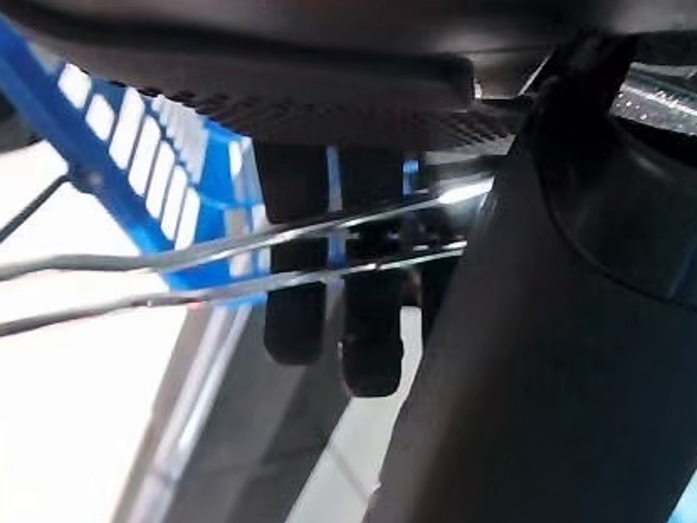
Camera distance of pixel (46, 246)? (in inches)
28.3 inches
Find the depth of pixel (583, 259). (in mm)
80 millimeters
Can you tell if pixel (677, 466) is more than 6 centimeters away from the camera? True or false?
True
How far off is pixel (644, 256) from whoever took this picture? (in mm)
76 millimeters
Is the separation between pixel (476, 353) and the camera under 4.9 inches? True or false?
True
